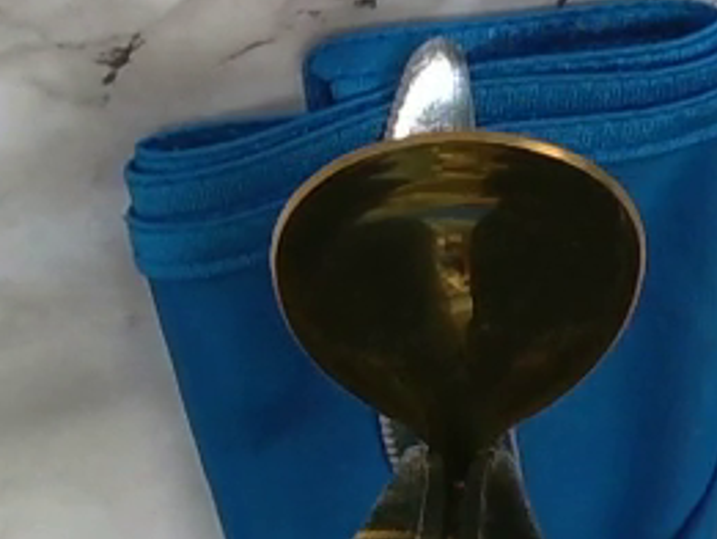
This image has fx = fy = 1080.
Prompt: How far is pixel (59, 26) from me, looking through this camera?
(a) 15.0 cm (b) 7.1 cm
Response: a

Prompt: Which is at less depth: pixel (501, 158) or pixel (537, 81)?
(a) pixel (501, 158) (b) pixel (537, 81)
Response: a

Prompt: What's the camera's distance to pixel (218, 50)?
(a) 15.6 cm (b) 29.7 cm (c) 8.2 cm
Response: a

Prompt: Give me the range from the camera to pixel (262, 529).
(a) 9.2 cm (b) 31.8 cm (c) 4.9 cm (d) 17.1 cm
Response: d

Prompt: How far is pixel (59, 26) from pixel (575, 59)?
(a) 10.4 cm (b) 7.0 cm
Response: b

